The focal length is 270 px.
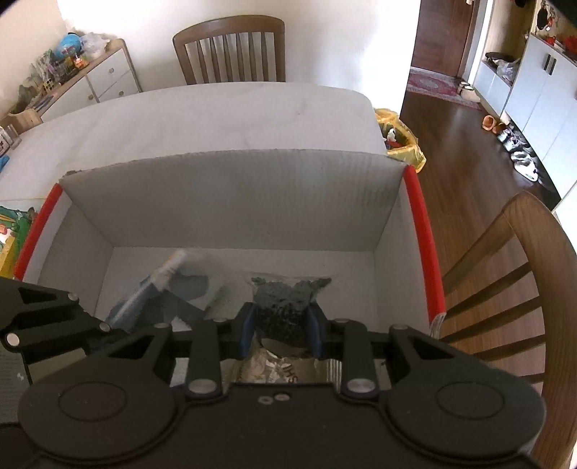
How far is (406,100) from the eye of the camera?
5.617 ft

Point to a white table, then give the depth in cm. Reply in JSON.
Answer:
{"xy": [202, 119], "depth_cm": 37.3}

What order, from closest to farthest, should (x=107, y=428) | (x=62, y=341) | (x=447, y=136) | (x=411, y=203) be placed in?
1. (x=107, y=428)
2. (x=62, y=341)
3. (x=411, y=203)
4. (x=447, y=136)

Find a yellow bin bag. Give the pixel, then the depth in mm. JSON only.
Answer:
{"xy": [400, 141], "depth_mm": 1045}

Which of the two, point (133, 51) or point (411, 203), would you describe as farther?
point (133, 51)

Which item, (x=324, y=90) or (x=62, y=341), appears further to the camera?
(x=324, y=90)

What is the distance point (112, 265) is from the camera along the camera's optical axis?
0.25m

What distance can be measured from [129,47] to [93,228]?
4.089 ft

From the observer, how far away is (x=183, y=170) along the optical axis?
17.0cm

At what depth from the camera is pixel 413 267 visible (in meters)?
0.13

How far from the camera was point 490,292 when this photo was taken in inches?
13.55

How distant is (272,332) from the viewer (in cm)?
13.9

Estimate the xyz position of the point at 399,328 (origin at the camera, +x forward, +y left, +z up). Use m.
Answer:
(0.090, -0.043, -0.030)

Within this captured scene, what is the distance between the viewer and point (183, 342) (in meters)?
0.09

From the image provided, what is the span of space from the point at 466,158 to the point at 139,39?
1.98m

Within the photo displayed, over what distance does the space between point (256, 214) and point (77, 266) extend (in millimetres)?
178

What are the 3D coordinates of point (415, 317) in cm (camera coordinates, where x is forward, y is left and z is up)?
(12.4, -6.9, -3.7)

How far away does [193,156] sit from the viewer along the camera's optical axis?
16.0cm

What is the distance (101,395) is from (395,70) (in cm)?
127.5
